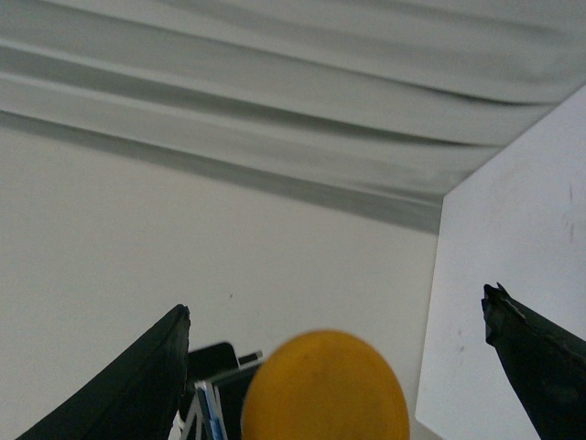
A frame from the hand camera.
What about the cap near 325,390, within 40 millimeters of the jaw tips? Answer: yes
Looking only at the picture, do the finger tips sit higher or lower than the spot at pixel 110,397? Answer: higher
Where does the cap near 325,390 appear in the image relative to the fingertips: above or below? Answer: below
